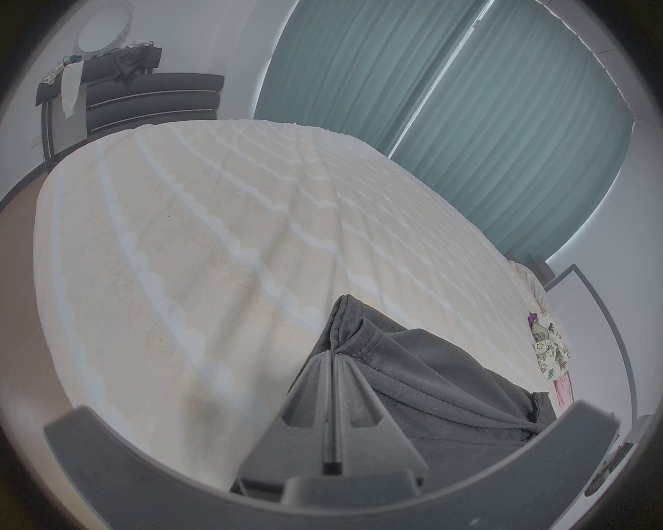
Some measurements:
Input: For the surface at <375, 172> and the surface at <284, 163>, how much farther from the camera is the first? A rough figure will do.
Output: 26 cm
Input: What depth does the camera see the surface at <190, 297> at? A rough figure will do.
Output: 11 cm
Input: From where the camera stands, is the surface at <174, 301> or the surface at <414, 242> closer?
Output: the surface at <174, 301>
Input: For this image, determine the depth of the surface at <182, 327>. A rough figure will do.
Output: 9 cm
Input: What's the depth of the surface at <389, 212> in this frame? A rough figure will do.
Output: 37 cm
Input: how far away is the surface at <414, 242> from the surface at <190, 297>
A rough figure will do.
Output: 35 cm
